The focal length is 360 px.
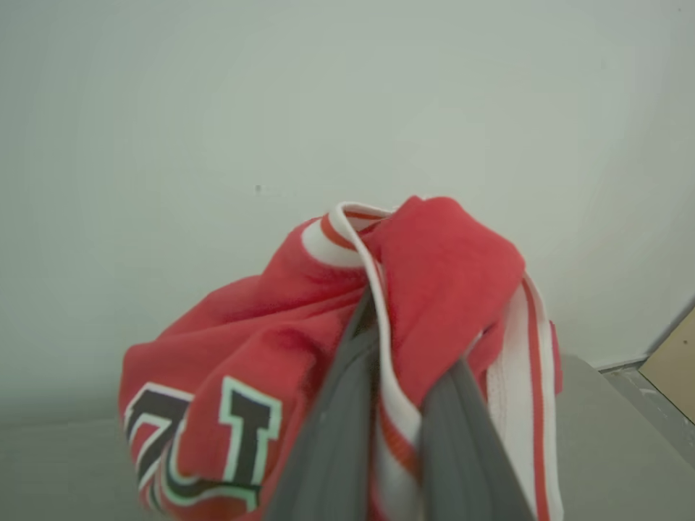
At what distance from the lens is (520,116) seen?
46.0 cm

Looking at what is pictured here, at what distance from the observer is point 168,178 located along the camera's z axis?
0.401 metres

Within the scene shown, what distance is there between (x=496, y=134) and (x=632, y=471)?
0.565m

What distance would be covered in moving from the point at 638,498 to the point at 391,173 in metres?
0.591

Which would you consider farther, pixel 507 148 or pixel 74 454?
pixel 507 148

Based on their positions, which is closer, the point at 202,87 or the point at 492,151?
the point at 202,87

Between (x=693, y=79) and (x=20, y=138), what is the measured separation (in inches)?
35.28

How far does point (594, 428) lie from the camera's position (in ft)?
1.782

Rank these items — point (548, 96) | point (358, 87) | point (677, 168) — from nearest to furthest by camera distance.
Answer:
point (358, 87), point (548, 96), point (677, 168)

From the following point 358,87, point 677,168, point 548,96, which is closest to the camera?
point 358,87

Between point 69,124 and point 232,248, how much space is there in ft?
0.634

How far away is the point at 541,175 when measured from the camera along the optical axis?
0.523 meters

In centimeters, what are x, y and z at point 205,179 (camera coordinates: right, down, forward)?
(-15.4, -9.0, 41.3)

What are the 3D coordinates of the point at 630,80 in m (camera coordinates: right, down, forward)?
(0.427, -0.275, 0.476)

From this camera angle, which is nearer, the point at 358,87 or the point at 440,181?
the point at 358,87

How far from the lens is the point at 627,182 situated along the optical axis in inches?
23.38

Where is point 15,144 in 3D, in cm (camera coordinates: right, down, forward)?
(-29.9, -10.5, 34.5)

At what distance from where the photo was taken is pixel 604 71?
45.7 centimetres

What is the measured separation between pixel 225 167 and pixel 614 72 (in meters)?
0.548

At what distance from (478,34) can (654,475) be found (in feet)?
2.304

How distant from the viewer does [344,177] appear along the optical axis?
0.452 meters

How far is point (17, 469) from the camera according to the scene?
379mm

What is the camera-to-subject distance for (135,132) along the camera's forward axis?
0.370m
